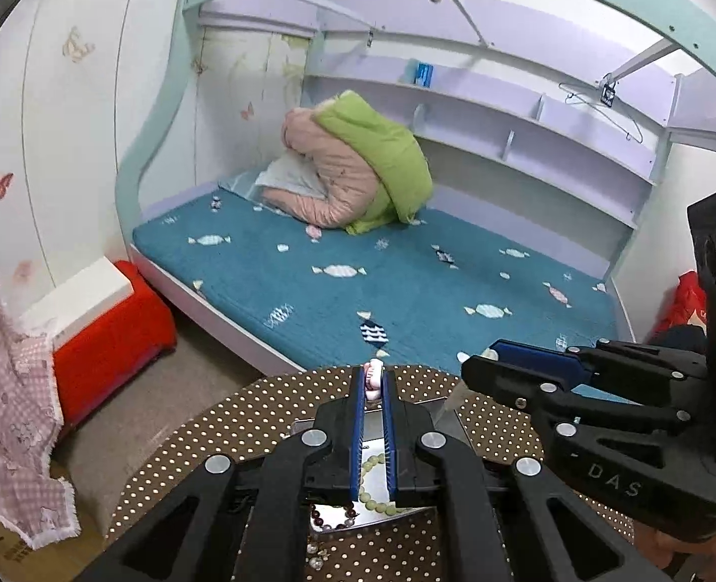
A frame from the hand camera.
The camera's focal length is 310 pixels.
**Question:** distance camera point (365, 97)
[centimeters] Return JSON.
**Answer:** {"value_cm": 141.3}

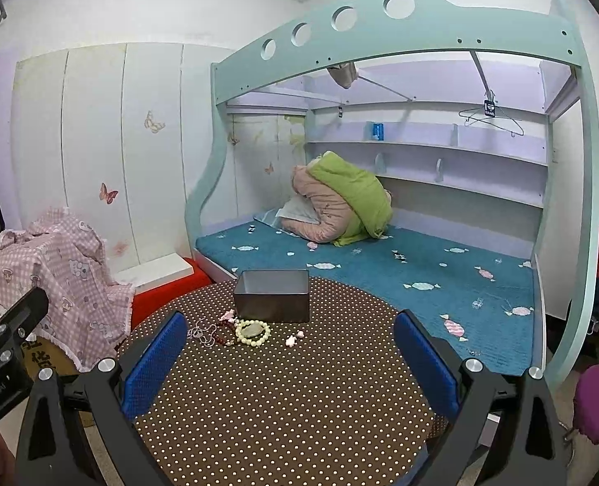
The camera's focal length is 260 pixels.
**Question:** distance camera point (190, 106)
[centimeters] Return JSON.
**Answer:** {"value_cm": 139.0}

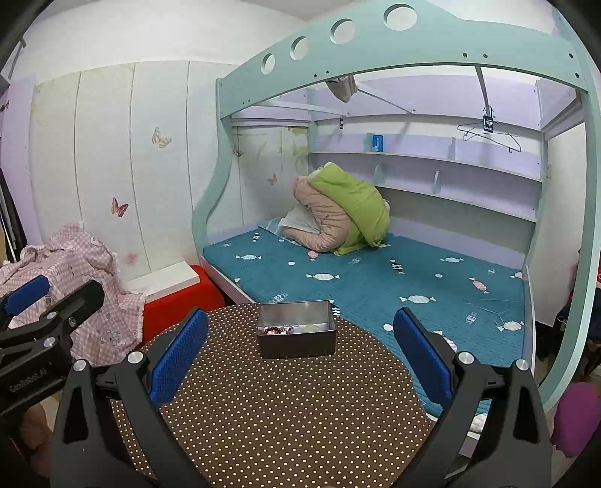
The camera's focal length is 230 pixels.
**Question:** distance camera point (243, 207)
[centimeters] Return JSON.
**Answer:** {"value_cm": 176.3}

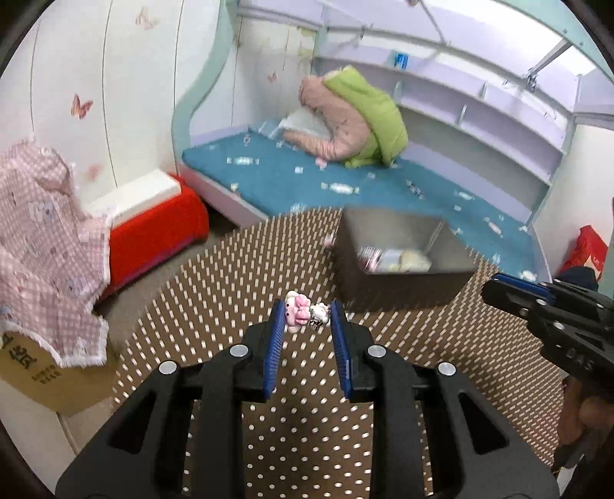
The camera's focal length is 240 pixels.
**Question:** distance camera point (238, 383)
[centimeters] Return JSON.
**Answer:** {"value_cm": 6.5}

